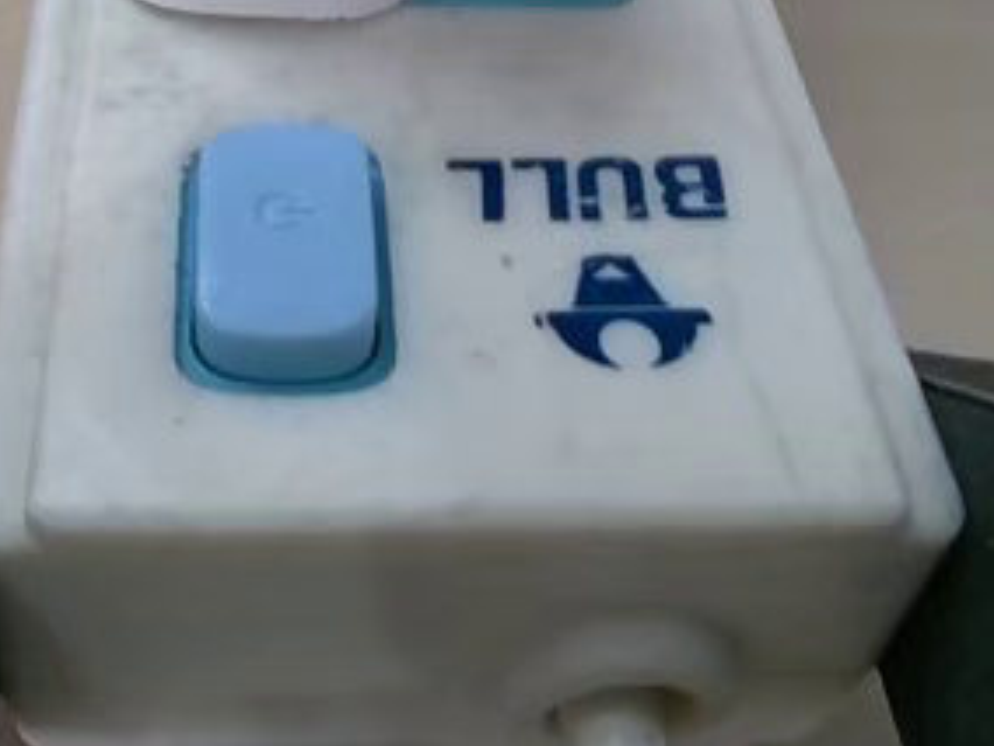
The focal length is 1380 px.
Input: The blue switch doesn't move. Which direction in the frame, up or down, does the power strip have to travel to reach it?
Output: Up.
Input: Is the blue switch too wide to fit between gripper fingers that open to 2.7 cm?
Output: Nope.
